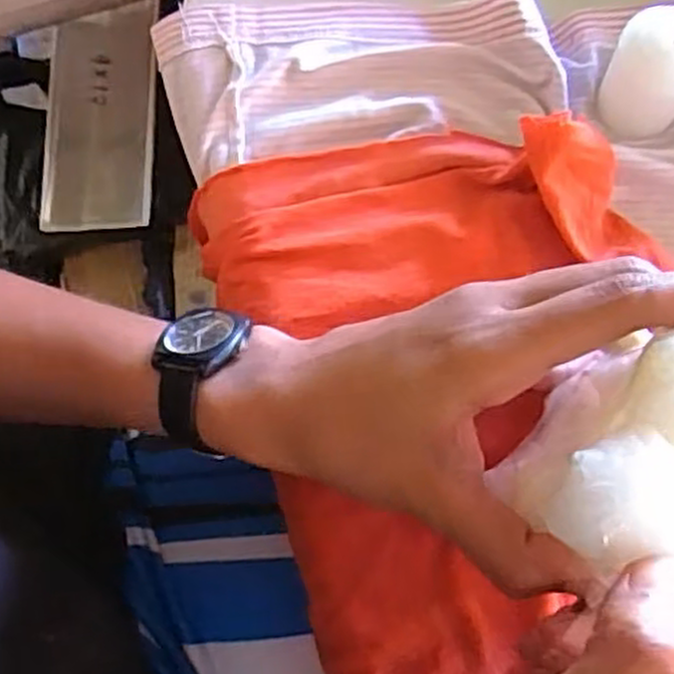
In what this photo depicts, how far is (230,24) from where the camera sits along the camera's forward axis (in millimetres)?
358

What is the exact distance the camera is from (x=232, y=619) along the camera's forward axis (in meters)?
0.431

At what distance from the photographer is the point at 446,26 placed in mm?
349

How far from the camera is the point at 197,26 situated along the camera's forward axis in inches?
14.11

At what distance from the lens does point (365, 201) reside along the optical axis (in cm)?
33.4

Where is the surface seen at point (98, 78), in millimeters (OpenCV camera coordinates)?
(-237, -256, 786)

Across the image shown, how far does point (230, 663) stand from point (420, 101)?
324mm

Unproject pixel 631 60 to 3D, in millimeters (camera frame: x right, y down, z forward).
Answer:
(117, -110, 314)

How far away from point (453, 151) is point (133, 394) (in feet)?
0.542

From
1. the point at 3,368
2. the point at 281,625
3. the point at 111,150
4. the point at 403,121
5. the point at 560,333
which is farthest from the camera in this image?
the point at 111,150

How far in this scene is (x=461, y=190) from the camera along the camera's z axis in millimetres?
332

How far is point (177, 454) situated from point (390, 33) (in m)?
0.269

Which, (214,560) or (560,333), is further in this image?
(214,560)

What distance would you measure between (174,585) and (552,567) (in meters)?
0.277

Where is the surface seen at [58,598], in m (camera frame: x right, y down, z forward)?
(-0.115, 0.108, 0.319)

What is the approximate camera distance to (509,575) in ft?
0.724

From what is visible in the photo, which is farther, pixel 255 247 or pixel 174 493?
pixel 174 493

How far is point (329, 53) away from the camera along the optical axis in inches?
13.89

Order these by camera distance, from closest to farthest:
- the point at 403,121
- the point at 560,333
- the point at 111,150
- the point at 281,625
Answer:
the point at 560,333
the point at 403,121
the point at 281,625
the point at 111,150

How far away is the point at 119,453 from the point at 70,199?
1.290 feet

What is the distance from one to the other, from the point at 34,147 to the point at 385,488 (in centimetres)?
68.0

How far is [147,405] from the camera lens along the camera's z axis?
28.5 cm
